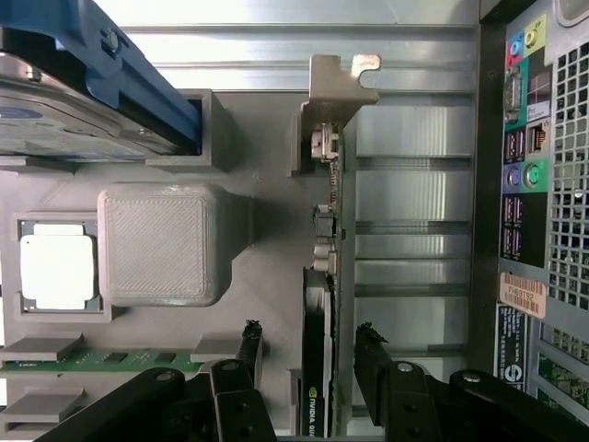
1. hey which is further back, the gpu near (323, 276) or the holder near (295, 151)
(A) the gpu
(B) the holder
(B) the holder
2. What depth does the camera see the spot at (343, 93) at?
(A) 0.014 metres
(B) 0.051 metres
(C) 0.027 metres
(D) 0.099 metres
(D) 0.099 metres
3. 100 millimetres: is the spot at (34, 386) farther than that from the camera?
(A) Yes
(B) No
(A) Yes
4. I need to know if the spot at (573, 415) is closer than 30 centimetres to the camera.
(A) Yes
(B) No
(A) Yes
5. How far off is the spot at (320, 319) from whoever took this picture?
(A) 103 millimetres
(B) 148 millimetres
(B) 148 millimetres
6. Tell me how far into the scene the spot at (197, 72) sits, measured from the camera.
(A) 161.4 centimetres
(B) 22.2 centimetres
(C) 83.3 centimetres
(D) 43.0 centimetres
(B) 22.2 centimetres
